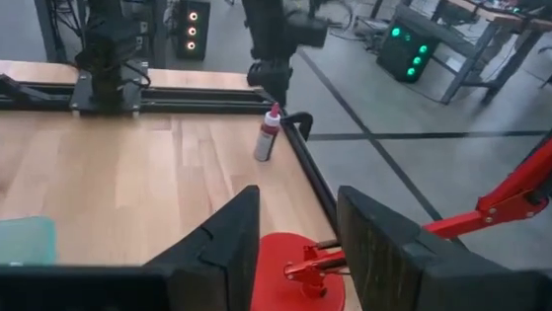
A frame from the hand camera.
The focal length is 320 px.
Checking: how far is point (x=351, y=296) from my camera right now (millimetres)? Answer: roughly 453 mm
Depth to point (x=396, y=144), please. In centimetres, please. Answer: roughly 259 cm
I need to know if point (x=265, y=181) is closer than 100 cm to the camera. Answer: yes
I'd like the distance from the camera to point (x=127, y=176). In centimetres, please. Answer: roughly 52 cm
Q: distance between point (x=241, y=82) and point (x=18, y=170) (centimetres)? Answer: roughly 53 cm
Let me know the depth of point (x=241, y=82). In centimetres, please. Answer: roughly 85 cm
